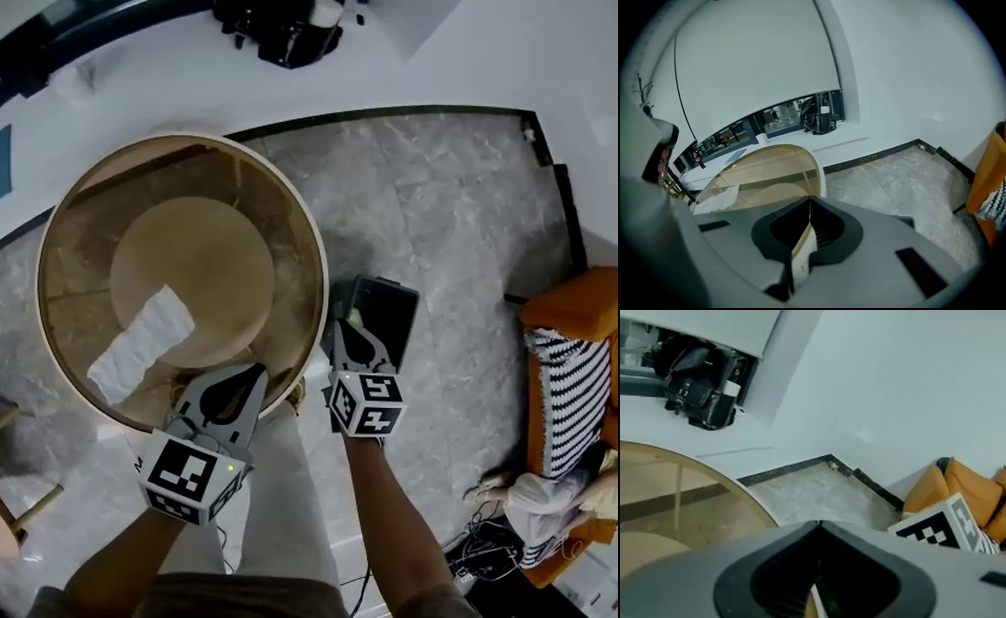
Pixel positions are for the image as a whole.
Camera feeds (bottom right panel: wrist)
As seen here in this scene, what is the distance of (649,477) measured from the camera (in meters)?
0.358

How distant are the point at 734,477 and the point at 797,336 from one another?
0.733 meters

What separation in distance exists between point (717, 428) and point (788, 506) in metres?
0.615

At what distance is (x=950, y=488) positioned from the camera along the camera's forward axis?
113.6 centimetres

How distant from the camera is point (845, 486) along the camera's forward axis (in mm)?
1561

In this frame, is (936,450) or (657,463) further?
(936,450)

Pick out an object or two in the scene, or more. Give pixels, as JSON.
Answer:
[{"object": "orange sofa", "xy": [965, 495]}]

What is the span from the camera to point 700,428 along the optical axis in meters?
0.605

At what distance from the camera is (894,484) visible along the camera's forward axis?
1589mm

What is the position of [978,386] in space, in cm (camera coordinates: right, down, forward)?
(130.8, -56.1, 104.4)

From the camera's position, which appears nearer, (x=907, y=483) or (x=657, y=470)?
(x=657, y=470)

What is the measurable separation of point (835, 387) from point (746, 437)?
63.0 cm

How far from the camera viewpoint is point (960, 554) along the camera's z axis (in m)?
0.058

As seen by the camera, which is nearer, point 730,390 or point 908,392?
point 730,390

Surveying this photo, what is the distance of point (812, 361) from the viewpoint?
0.744 meters

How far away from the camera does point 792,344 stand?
0.687 meters

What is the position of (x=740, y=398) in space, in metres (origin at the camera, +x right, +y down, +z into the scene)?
(-0.390, -0.339, 0.894)

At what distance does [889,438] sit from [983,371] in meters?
0.981
